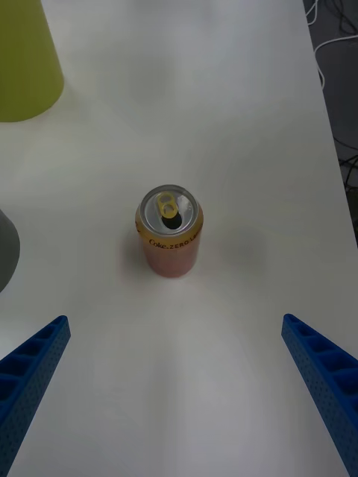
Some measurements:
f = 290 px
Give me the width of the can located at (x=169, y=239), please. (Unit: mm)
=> It's about 59 millimeters across.
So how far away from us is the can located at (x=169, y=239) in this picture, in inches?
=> 10.4 inches.
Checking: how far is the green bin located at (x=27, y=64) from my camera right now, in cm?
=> 41.6 centimeters, roughly.
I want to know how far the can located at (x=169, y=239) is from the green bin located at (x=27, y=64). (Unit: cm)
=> The distance is about 36.1 centimeters.
